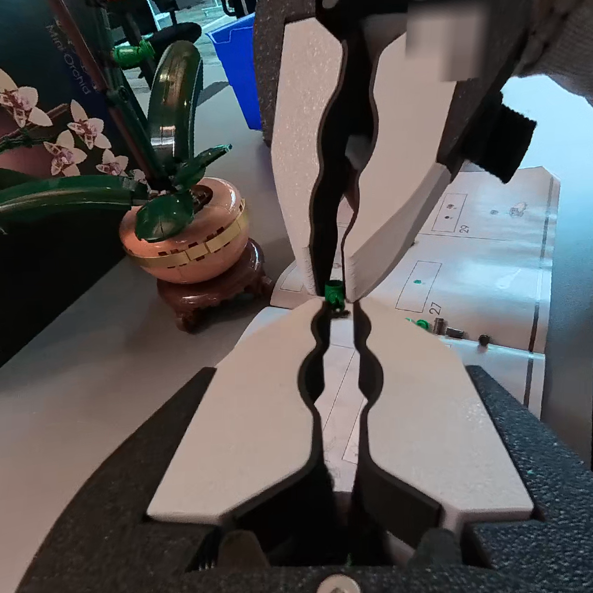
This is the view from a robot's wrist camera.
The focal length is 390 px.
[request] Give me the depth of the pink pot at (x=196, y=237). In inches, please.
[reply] 9.4in.
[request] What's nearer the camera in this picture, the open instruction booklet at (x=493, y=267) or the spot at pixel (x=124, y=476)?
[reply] Looks like the spot at pixel (x=124, y=476).
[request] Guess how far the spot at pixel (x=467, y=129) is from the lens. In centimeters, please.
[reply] Close to 11.3cm.
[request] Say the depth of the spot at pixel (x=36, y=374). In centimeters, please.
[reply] It's roughly 29.1cm from the lens.
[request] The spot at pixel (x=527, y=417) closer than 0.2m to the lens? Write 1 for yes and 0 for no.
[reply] 1
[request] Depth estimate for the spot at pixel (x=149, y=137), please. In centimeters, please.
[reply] Somewhere near 26.3cm.
